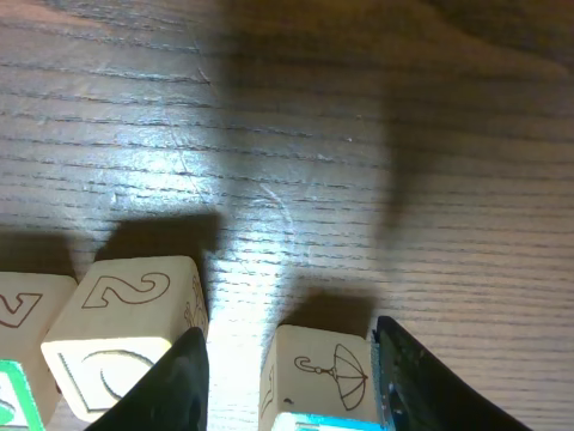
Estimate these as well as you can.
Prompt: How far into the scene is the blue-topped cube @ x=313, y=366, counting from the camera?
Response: 10.9 centimeters

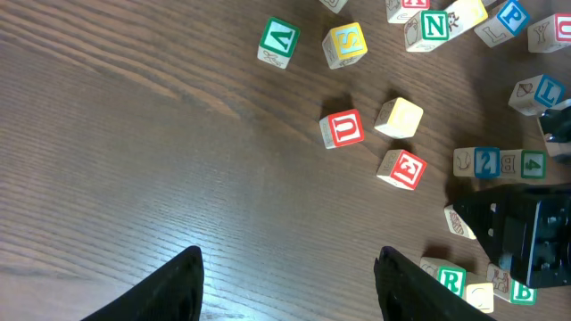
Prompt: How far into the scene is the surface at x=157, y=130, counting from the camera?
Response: 27.1 centimeters

